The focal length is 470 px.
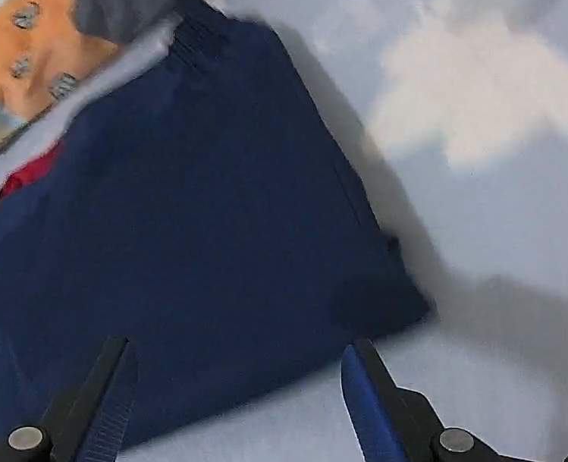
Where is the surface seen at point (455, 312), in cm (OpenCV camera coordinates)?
(7.4, 3.5, 19.0)

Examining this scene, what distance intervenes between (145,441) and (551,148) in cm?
25.5

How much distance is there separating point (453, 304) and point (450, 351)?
0.067ft

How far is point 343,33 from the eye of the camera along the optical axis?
311 mm

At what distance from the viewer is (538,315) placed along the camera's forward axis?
16.9 centimetres

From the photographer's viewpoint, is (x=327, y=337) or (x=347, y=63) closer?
(x=327, y=337)

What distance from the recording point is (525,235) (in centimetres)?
18.6

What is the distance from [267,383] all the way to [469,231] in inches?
4.49

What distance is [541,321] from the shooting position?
167 mm

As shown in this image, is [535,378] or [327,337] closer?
[535,378]

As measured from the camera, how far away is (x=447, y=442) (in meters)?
0.08

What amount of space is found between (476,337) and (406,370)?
3.3 cm

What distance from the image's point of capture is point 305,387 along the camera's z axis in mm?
199

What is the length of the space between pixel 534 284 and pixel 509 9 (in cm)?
17.3

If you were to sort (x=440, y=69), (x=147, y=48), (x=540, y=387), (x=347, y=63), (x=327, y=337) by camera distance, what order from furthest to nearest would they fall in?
(x=147, y=48), (x=347, y=63), (x=440, y=69), (x=327, y=337), (x=540, y=387)

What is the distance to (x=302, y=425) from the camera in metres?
0.19

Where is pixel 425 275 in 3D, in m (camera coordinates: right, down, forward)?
(0.064, 0.020, 0.205)

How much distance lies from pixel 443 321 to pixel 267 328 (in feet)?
0.26

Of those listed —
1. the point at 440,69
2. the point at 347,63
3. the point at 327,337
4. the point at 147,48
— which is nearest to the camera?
the point at 327,337

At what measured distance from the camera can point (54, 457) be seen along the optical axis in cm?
6.9

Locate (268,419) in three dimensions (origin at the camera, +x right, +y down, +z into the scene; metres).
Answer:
(-0.006, 0.085, 0.200)

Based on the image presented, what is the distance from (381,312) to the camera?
0.19m

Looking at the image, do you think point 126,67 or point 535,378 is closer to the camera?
point 535,378
